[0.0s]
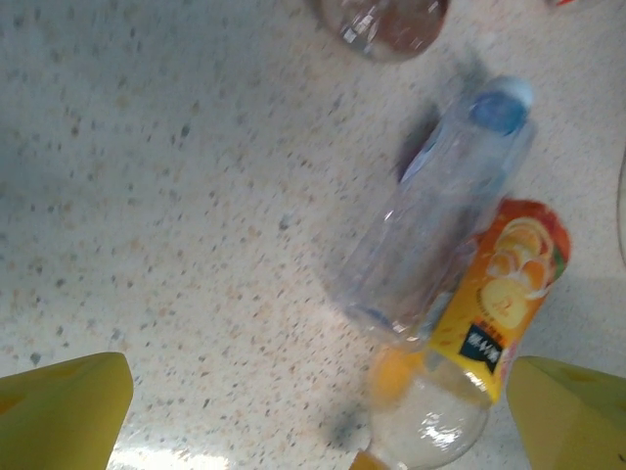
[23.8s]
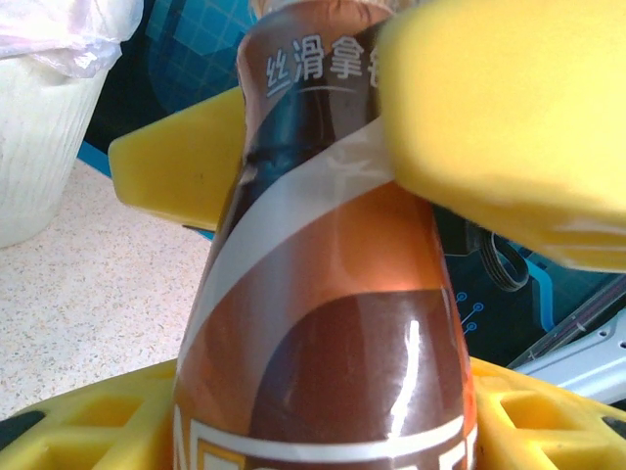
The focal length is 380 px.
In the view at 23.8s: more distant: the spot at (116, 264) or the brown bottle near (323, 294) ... the spot at (116, 264)
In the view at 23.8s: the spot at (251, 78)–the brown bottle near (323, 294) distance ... 1.7 inches
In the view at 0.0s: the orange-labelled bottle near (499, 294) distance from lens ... 8.5 inches
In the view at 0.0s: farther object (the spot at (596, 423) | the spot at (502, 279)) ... the spot at (502, 279)
